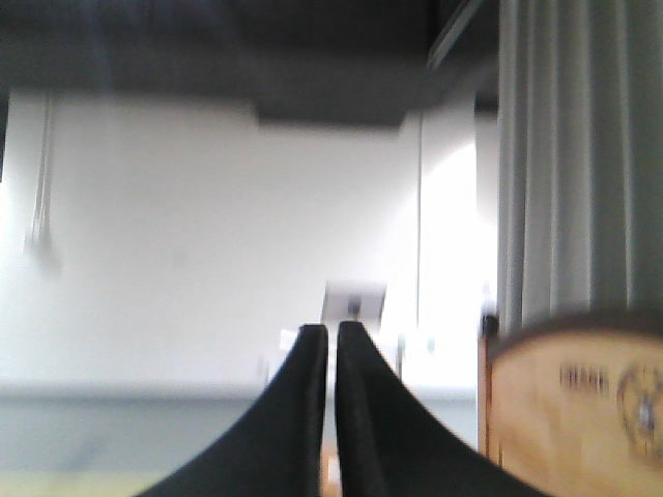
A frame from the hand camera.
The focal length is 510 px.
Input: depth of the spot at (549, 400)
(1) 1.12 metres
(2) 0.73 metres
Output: (1) 1.12 metres
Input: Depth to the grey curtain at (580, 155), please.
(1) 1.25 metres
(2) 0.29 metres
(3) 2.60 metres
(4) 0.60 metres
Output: (1) 1.25 metres
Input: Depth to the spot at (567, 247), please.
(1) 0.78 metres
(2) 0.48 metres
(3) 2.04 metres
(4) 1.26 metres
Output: (4) 1.26 metres
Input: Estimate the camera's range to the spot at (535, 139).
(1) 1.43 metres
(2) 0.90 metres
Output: (1) 1.43 metres
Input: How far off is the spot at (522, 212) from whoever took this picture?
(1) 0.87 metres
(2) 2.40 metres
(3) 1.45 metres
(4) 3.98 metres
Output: (3) 1.45 metres
